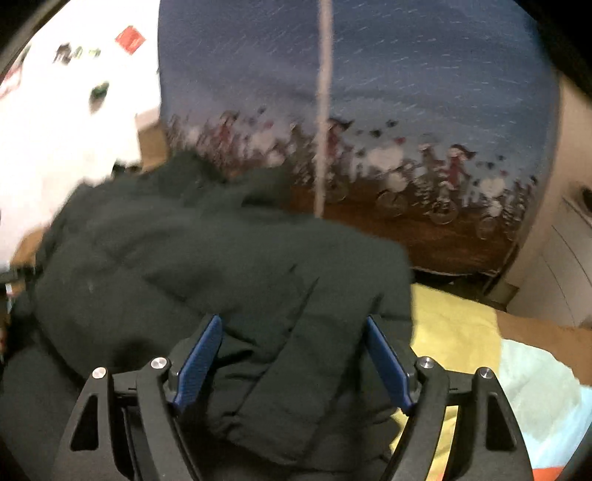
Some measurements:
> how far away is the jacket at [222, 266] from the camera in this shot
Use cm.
15.3 centimeters
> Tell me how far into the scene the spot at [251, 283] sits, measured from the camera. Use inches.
6.0 inches
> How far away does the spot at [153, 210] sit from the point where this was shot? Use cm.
17.8 centimeters
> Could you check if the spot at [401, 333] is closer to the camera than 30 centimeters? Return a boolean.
true
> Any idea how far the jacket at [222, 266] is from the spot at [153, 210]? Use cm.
9.7 centimeters
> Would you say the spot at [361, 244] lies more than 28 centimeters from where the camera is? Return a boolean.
false
